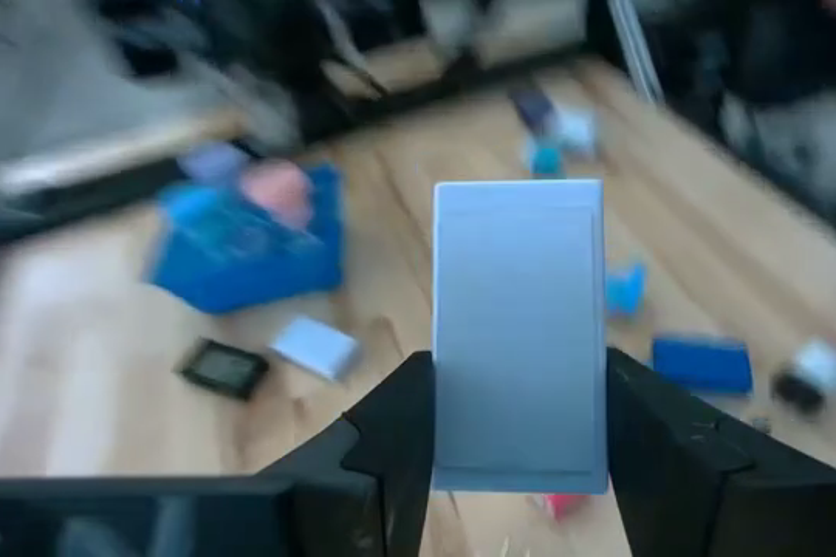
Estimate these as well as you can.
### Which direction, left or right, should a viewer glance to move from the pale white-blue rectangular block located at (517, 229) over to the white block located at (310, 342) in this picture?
Left.

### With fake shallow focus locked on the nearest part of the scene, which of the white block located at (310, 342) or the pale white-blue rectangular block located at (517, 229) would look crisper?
The pale white-blue rectangular block.

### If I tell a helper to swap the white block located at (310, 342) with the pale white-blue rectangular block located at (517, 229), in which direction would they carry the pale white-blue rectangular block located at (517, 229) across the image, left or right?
Left.

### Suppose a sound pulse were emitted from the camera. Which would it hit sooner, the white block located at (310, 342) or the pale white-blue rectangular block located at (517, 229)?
The pale white-blue rectangular block.

